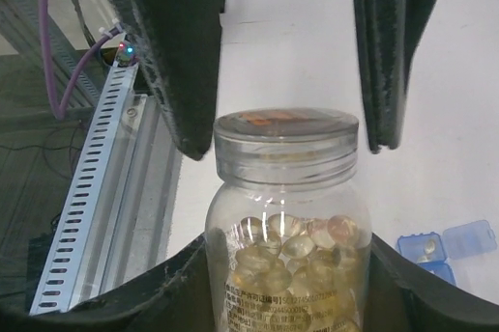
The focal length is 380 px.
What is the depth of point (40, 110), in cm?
101.9
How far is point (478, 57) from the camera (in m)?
0.456
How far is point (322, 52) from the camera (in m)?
0.482
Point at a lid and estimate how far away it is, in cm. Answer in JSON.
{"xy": [300, 148], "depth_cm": 8.7}
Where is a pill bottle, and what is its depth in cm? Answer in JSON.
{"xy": [287, 227], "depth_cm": 9.3}
